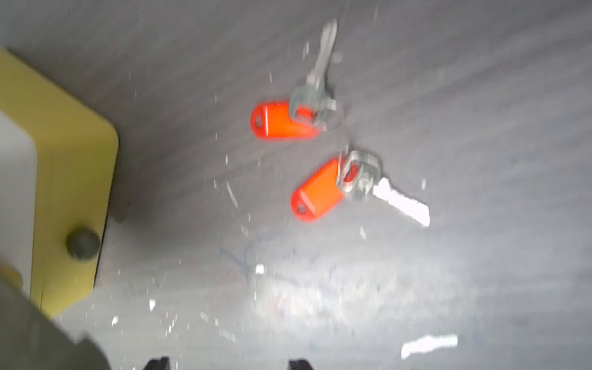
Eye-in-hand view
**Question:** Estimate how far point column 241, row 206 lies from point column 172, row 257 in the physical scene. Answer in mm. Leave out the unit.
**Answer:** 94

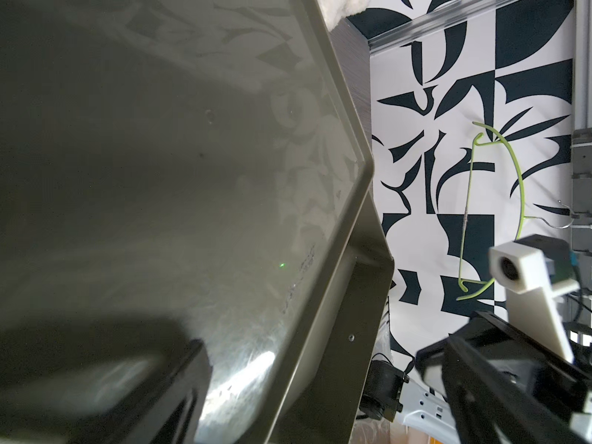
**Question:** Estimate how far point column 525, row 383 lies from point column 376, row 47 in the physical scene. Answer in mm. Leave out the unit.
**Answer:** 808

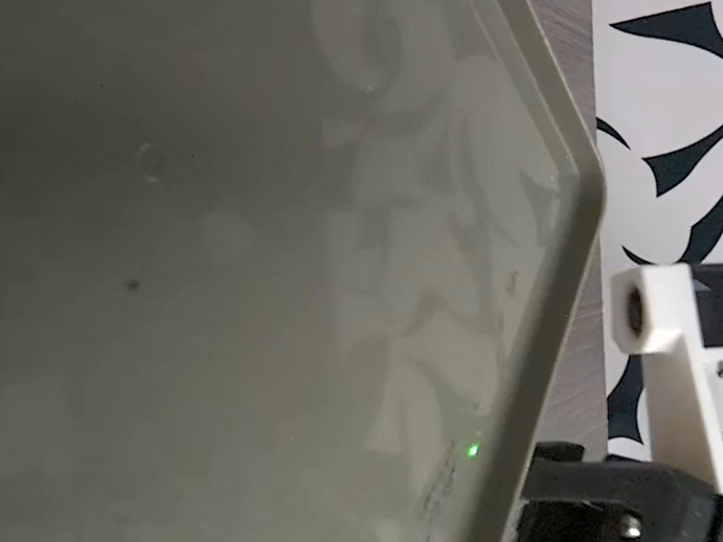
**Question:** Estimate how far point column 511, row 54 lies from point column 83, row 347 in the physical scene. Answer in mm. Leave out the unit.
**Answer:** 119

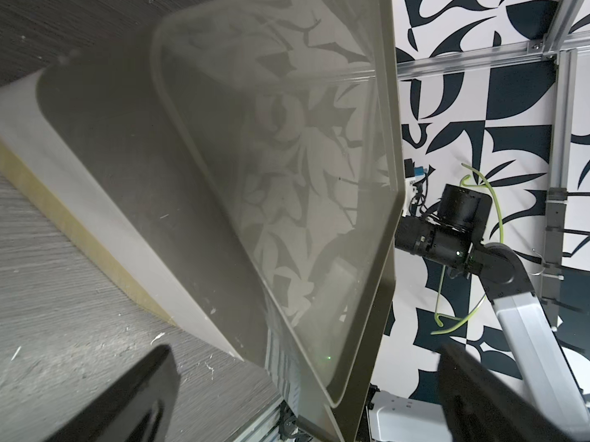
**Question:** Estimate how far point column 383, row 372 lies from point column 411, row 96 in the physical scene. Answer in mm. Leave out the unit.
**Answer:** 775

